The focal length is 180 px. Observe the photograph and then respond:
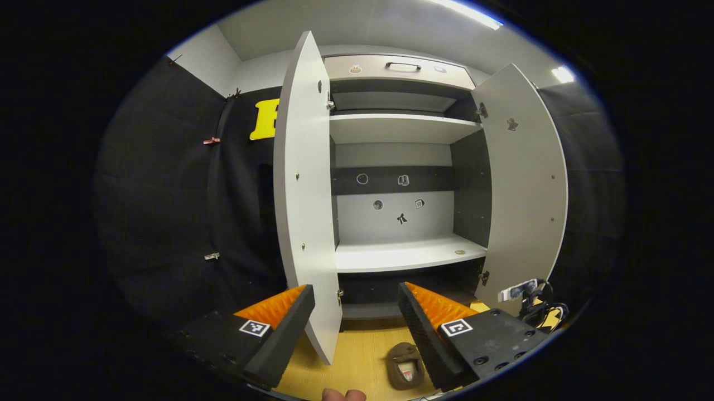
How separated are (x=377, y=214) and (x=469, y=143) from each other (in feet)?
1.58

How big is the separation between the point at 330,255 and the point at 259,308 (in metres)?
0.31

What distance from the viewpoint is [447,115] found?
2.073 feet

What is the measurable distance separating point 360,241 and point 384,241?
8.9 centimetres

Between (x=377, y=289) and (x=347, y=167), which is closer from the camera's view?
(x=377, y=289)

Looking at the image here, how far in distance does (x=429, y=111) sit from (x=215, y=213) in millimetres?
1216

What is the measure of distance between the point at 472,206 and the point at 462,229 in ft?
0.42

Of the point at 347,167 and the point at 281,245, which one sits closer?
the point at 281,245

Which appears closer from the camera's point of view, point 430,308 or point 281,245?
point 430,308

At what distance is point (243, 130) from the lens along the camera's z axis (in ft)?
2.61

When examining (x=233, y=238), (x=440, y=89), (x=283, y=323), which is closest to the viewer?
(x=283, y=323)

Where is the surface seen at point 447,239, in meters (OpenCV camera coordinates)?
(0.348, 0.156, 0.612)

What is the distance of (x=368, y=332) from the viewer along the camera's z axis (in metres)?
0.47

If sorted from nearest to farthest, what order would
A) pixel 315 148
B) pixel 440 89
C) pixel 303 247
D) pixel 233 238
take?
pixel 303 247
pixel 315 148
pixel 440 89
pixel 233 238

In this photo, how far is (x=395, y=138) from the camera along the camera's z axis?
63.8 cm

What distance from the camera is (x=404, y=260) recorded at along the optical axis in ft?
1.54

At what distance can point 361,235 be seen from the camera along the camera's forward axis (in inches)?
27.99

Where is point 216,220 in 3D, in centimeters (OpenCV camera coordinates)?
(-76.0, 10.2, 73.6)

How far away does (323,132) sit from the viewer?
1.176 ft

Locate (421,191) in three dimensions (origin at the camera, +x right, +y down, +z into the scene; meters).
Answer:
(0.267, -0.058, 0.699)

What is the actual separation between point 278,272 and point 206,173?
74.5 centimetres

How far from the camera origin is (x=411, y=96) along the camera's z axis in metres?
0.53

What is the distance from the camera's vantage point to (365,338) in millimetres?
444
